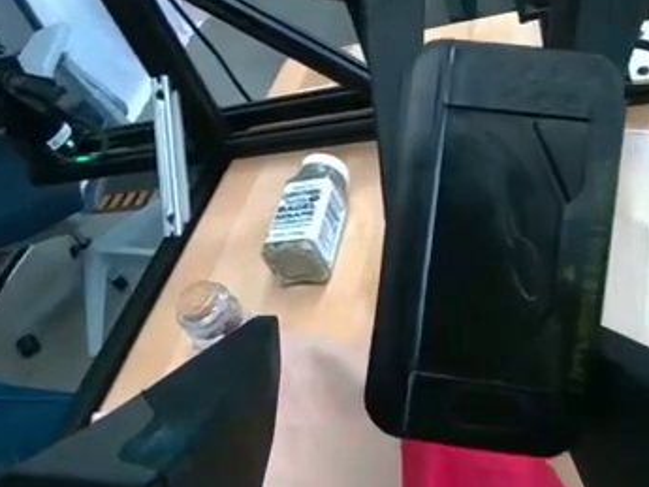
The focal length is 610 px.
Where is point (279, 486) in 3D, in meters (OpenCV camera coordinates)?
(-0.027, 0.144, 0.362)

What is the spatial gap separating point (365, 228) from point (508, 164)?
1.344 ft

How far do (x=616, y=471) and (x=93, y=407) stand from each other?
45.3 centimetres

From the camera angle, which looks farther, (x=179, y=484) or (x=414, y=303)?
(x=414, y=303)

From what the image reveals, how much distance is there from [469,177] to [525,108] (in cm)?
1.3

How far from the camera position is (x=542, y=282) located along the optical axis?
0.273 feet

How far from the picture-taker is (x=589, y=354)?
83mm

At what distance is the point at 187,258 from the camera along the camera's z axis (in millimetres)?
558

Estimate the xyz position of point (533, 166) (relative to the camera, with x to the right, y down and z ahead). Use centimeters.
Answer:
(2.9, -1.1, 8.4)

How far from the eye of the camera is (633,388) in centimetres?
7.6

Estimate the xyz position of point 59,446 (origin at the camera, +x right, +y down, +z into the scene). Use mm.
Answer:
(-27, 21, 64)

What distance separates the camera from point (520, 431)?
0.083 m

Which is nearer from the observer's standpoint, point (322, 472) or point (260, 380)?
point (260, 380)

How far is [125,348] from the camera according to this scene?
1.647 feet

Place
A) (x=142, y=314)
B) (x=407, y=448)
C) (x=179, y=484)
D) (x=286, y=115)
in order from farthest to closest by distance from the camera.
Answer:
1. (x=286, y=115)
2. (x=142, y=314)
3. (x=407, y=448)
4. (x=179, y=484)

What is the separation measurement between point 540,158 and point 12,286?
2.476 metres

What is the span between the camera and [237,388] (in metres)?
0.079

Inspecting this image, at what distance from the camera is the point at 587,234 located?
3.26 inches

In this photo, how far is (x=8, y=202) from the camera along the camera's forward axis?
1.521 metres

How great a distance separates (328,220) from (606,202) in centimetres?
39.2

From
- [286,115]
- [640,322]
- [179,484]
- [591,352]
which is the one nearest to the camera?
[179,484]

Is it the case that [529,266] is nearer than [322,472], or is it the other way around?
[529,266]
